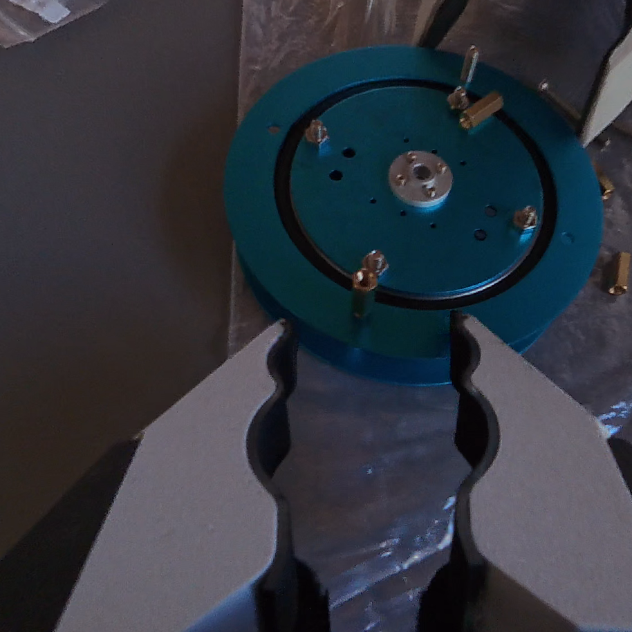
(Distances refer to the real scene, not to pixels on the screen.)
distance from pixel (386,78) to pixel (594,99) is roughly 7.0 centimetres
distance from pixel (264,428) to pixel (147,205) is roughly 13.1 centimetres
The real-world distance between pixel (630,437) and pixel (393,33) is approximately 18.8 centimetres.
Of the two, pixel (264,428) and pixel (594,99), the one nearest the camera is pixel (264,428).
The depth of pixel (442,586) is 14.5 centimetres.
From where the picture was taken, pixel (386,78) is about 20.0 centimetres away.
